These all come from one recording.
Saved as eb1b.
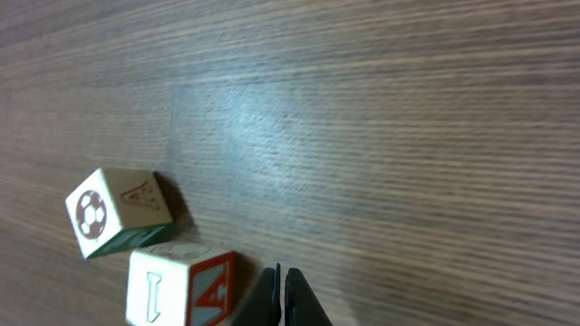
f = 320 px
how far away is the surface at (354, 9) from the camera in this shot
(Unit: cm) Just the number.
12.5
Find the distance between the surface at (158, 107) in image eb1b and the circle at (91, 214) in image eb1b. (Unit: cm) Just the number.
6.2
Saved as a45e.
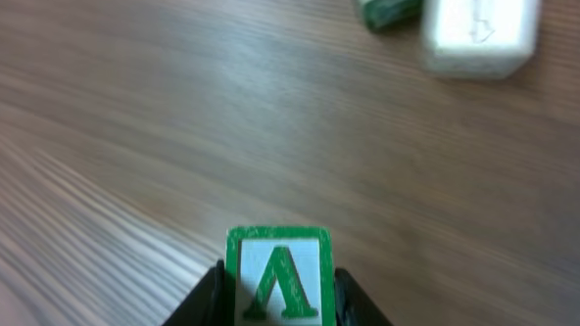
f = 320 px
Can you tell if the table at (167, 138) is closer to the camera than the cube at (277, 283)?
no
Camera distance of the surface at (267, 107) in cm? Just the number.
17.0
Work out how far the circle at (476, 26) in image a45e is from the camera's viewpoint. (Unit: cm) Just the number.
11.3
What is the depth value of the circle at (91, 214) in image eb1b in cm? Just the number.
13.5
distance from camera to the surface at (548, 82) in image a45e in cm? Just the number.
13.2
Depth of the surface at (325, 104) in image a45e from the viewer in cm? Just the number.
16.0
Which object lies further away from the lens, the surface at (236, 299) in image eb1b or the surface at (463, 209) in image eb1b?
surface at (236, 299) in image eb1b
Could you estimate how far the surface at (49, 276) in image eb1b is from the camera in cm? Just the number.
19.5
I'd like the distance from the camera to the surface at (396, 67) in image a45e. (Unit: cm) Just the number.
15.0
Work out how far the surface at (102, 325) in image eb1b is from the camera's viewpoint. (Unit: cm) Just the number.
17.2
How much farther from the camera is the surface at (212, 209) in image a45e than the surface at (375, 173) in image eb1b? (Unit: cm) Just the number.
6.4
